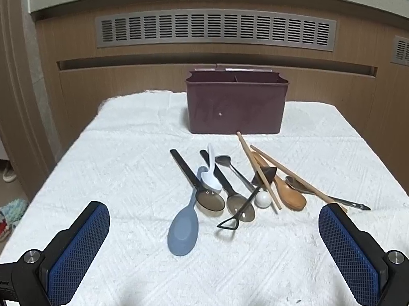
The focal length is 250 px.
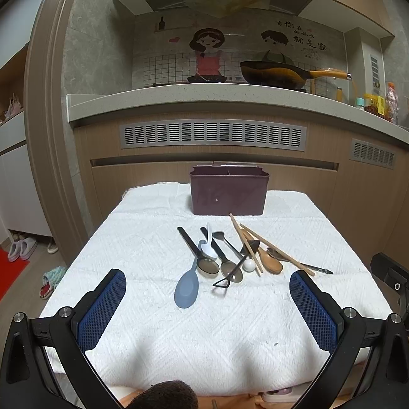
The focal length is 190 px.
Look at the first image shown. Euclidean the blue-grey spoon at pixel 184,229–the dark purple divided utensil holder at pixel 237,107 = 25.0cm
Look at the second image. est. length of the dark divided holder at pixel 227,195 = 18.2cm
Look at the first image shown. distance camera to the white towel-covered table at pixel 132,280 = 21.2cm
